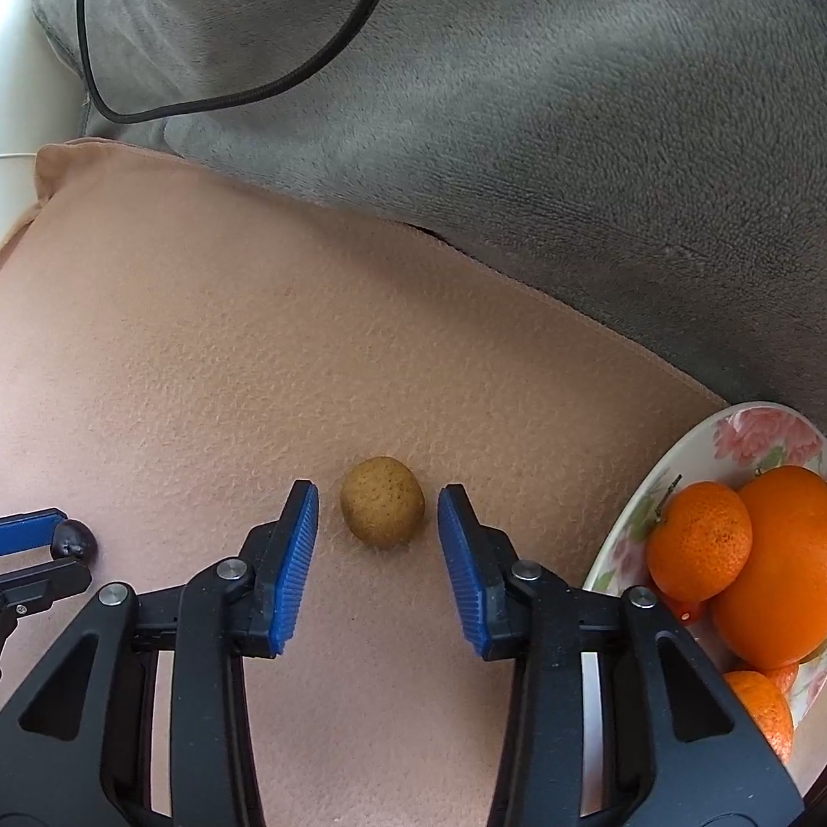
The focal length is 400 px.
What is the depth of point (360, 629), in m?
0.123
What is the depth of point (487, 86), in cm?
7.1
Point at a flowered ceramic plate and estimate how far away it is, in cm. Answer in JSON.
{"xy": [708, 458], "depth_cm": 10.2}
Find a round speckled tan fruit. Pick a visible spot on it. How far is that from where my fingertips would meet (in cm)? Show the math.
Where the fingertips would meet: pixel (376, 502), depth ≈ 12.9 cm
Round speckled tan fruit: pixel (383, 502), depth ≈ 11.7 cm
Ahead = object depth - fingertip depth = 11.7 - 12.9 = -1.2 cm
Right of the fingertips ≈ 0.2 cm
Down from the fingertips ≈ -0.3 cm
Straight-line distance = √(ahead² + right² + down²) = √((-1.2)² + 0.2² + (-0.3)²) = 1.3 cm
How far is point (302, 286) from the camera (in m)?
0.168
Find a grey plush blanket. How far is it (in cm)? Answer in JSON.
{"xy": [669, 156], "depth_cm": 5.3}
